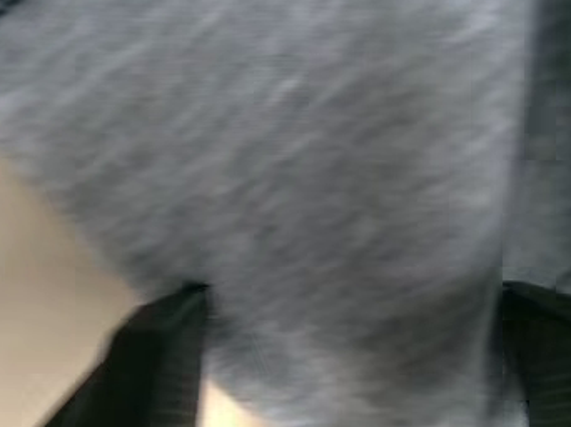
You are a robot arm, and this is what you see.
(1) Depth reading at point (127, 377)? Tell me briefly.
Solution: 6.9cm, roughly.
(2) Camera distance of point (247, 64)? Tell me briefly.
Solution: I'd say 7.0cm.
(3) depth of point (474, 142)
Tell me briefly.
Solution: The depth is 7.2cm.
